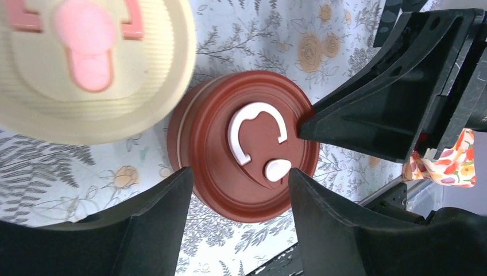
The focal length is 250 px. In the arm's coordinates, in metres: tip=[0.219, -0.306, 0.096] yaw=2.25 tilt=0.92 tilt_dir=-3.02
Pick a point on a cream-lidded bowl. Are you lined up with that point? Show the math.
Cream-lidded bowl: pixel (99, 54)
Spot straight below the gripper: (220, 163)
Gap right in the picture: about -0.069 m
Gap up in the picture: about 0.064 m
Picture right, in the arm's axes = (cos(yaw), sin(yaw)) = (cos(2.25), sin(2.25)) = (-0.628, 0.778)
Picture up, in the arm's axes = (-sin(yaw), cos(yaw)) = (-0.778, -0.628)
Move = gap right * picture right + gap up * picture up = -0.069 * (-0.628, 0.778) + 0.064 * (-0.778, -0.628) = (-0.006, -0.094) m
Target = tip + move = (0.219, -0.306) + (-0.006, -0.094) = (0.213, -0.400) m
Length of the move = sqrt((-0.006)^2 + (-0.094)^2) = 0.094 m
Lined up (within 0.02 m)? 0.094 >= 0.02, so no
